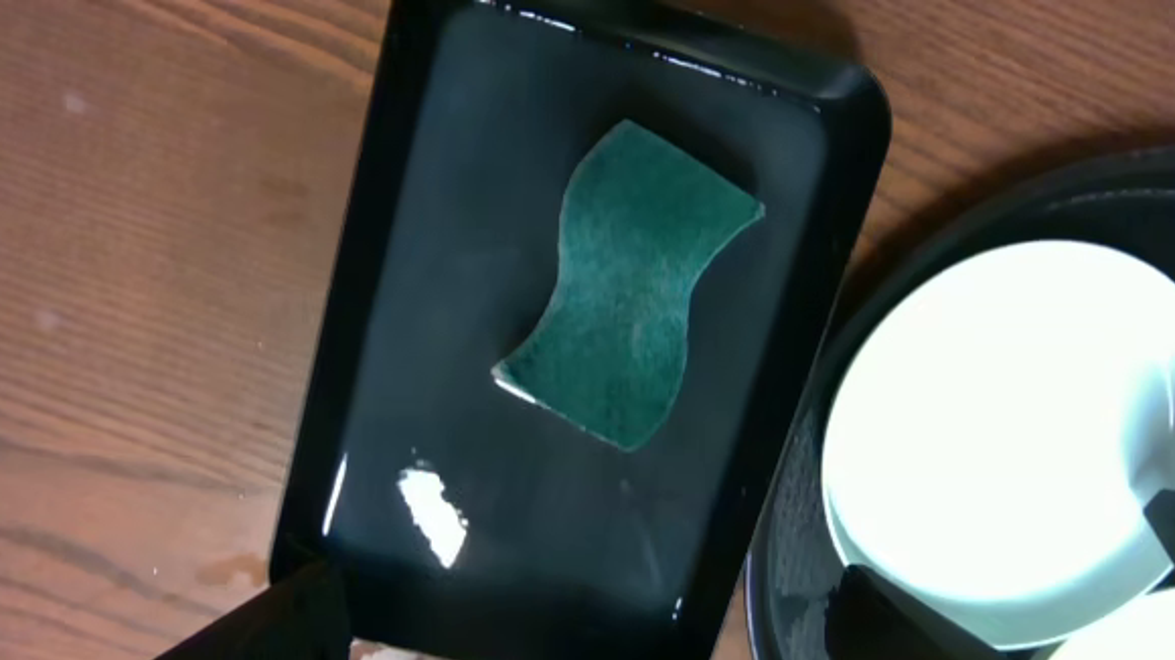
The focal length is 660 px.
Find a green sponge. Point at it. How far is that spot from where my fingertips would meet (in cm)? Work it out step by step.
Where the fingertips would meet: pixel (583, 598), depth ≈ 9.5 cm
Green sponge: pixel (655, 211), depth ≈ 25.4 cm
Ahead = object depth − fingertip depth = 25.4 − 9.5 = 15.9 cm
Right of the fingertips ≈ 2.6 cm
Down from the fingertips ≈ -9.3 cm
Total distance = √(ahead² + right² + down²) = √(15.9² + 2.6² + (-9.3)²) = 18.6 cm
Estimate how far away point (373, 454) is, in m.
0.293
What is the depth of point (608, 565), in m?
0.307
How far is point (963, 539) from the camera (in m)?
0.313
